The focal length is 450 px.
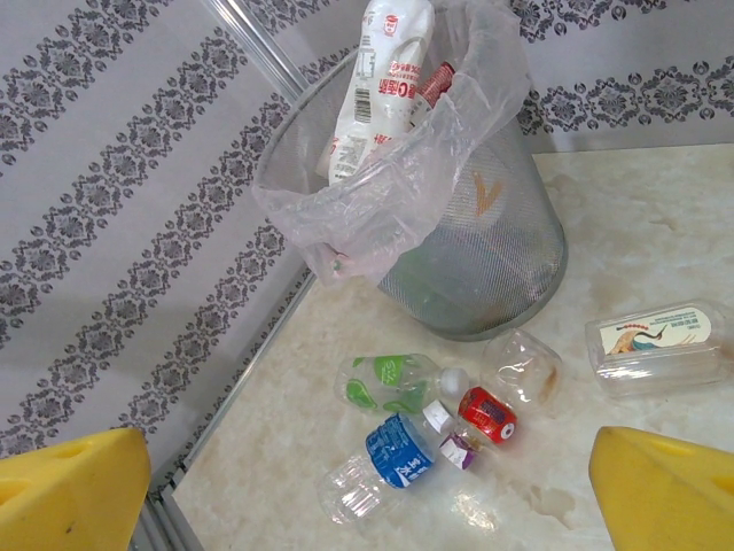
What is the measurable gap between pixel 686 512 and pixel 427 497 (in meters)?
0.434

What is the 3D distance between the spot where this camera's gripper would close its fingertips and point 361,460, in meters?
0.459

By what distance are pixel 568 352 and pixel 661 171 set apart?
246mm

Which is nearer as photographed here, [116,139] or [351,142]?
[351,142]

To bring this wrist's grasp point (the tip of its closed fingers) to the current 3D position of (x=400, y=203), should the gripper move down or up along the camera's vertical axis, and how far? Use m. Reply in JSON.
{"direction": "up", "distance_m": 0.092}

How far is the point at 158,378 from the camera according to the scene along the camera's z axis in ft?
2.513

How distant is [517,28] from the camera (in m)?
0.372

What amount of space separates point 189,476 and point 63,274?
36.2cm

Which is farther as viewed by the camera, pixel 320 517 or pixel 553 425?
pixel 320 517

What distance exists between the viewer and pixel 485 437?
0.425m

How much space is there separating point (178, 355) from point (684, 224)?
29.68 inches

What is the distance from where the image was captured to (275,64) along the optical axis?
783mm

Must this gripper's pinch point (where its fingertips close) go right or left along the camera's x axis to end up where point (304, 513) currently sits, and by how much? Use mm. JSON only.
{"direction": "left", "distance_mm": 76}

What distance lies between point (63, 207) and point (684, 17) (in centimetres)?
77.5

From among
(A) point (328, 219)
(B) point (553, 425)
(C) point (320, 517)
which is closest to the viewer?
(A) point (328, 219)

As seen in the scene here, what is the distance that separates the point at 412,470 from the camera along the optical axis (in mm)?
444

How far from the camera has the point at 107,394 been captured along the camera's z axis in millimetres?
717

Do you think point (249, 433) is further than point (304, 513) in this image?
Yes

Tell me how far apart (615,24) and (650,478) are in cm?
51.5

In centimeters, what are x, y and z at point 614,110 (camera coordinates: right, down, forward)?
(29.3, -20.1, 53.0)

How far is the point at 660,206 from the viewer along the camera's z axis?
1.610 ft

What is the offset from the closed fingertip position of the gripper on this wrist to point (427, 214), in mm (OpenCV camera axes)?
(46, -87, 259)

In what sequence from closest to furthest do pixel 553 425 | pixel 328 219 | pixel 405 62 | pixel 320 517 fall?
1. pixel 328 219
2. pixel 405 62
3. pixel 553 425
4. pixel 320 517

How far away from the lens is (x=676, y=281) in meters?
0.434

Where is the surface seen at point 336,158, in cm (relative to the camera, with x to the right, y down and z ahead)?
(-3.0, -11.9, 44.4)

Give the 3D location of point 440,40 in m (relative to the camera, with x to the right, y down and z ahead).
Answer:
(0.075, -0.245, 0.459)

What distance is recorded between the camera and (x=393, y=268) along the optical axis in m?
0.422
